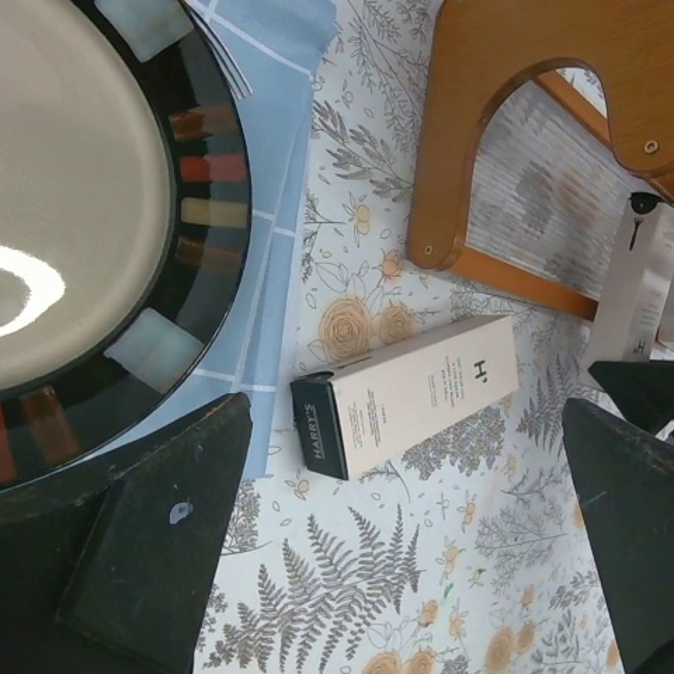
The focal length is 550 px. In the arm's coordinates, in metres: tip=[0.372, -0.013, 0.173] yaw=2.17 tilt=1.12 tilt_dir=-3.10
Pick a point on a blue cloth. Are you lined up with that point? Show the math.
Blue cloth: pixel (275, 38)
Where the gripper would land if lowered straight down: (195, 381)
Offset right in the picture ≈ 0.046 m
Offset up in the picture ≈ 0.168 m
Picture right, in the arm's axes = (cos(yaw), sin(yaw)) = (cos(2.17), sin(2.17)) = (-0.564, 0.826)
Picture up, in the arm's axes = (-sin(yaw), cos(yaw)) = (-0.826, -0.564)
Move = offset right × picture right + offset up × picture up = 0.046 × (-0.564, 0.826) + 0.168 × (-0.826, -0.564) = (-0.165, -0.057) m
Goal = tip + move = (0.372, -0.013) + (-0.165, -0.057) = (0.207, -0.070) m
Distance to move = √((-0.165)² + (-0.057)²) = 0.175 m
Lined up (within 0.02 m)? 0.175 ≥ 0.02, so no
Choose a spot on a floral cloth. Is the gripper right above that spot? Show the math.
Floral cloth: pixel (444, 562)
Where the gripper would land if lowered straight down: (195, 381)
Offset right in the picture ≈ 0.206 m
Offset up in the picture ≈ -0.147 m
Picture right, in the arm's axes = (cos(yaw), sin(yaw)) = (cos(2.17), sin(2.17)) = (-0.564, 0.826)
Picture up, in the arm's axes = (-sin(yaw), cos(yaw)) = (-0.826, -0.564)
Move = offset right × picture right + offset up × picture up = 0.206 × (-0.564, 0.826) + (-0.147) × (-0.826, -0.564) = (0.005, 0.253) m
Goal = tip + move = (0.372, -0.013) + (0.005, 0.253) = (0.377, 0.240) m
Distance to move = √(0.005² + 0.253²) = 0.253 m
Lined up (within 0.02 m)? 0.253 ≥ 0.02, so no
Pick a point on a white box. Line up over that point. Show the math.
White box: pixel (653, 223)
Where the gripper would land if lowered straight down: (195, 381)
Offset right in the picture ≈ 0.377 m
Offset up in the picture ≈ 0.117 m
Picture right, in the arm's axes = (cos(yaw), sin(yaw)) = (cos(2.17), sin(2.17)) = (-0.564, 0.826)
Picture up, in the arm's axes = (-sin(yaw), cos(yaw)) = (-0.826, -0.564)
Move = offset right × picture right + offset up × picture up = 0.377 × (-0.564, 0.826) + 0.117 × (-0.826, -0.564) = (-0.309, 0.245) m
Goal = tip + move = (0.372, -0.013) + (-0.309, 0.245) = (0.063, 0.232) m
Distance to move = √((-0.309)² + 0.245²) = 0.394 m
Already lined up (within 0.02 m)? 0.394 ≥ 0.02, so no
